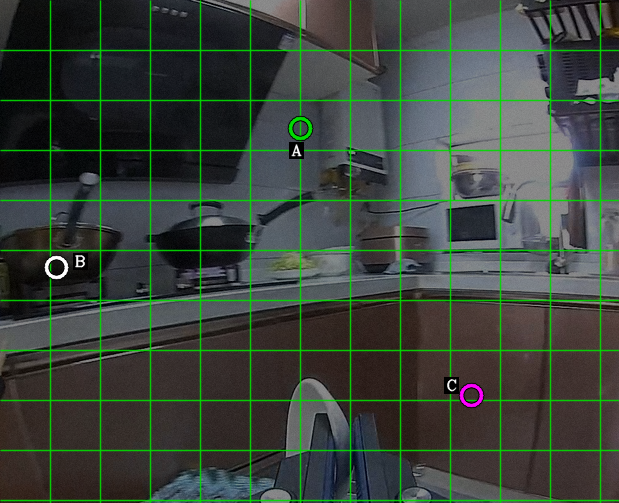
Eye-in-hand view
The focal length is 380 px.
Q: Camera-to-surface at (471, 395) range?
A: around 108.1 centimetres
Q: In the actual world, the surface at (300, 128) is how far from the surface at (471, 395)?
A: around 134.6 centimetres
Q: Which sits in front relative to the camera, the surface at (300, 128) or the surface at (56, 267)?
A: the surface at (56, 267)
